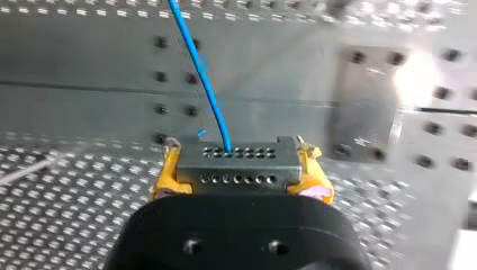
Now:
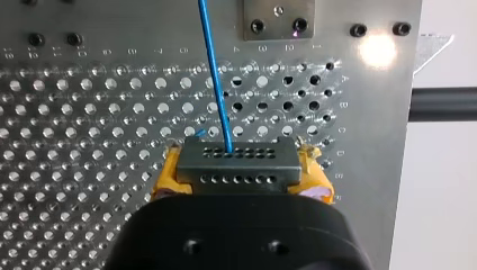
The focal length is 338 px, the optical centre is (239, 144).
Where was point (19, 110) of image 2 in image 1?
[136, 189]
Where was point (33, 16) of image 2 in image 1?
[160, 121]
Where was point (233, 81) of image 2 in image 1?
hidden
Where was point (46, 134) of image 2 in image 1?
hidden
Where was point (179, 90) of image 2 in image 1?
hidden
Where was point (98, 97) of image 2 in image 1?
hidden
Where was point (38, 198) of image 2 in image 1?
hidden
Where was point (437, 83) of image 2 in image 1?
out of view
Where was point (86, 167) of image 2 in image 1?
hidden
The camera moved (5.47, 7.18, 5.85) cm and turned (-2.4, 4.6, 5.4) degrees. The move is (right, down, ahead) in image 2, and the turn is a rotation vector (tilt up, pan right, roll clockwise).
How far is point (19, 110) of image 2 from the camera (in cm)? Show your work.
Match in image 1: (136, 189)
Lens distortion: small
Without the rotation = (136, 189) rotated by (2.4, -4.6, -5.4) degrees = (110, 187)
Disparity in x = 110 - 19 = 91 px
Pixels from centre = 110 - 239 = -129 px
Depth = (focal length * move right - pixels from centre * move ahead) / disparity = (338 * 5.47 - (-129) * 5.85) / 91 = (1848.86 - (-754.65)) / 91 = 2603.51 / 91 = 28.6 cm
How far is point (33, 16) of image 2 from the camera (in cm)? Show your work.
Match in image 1: (160, 121)
Lens distortion: small
Without the rotation = (160, 121) rotated by (2.4, -4.6, -5.4) degrees = (128, 115)
Disparity in y = 115 - 16 = 99 px
Pixels from centre = 115 - 144 = -29 px
Depth = (focal length * move down - pixels from centre * move ahead) / disparity = (338 * 7.18 - (-29) * 5.85) / 99 = (2426.84 - (-169.65)) / 99 = 2596.49 / 99 = 26.2 cm
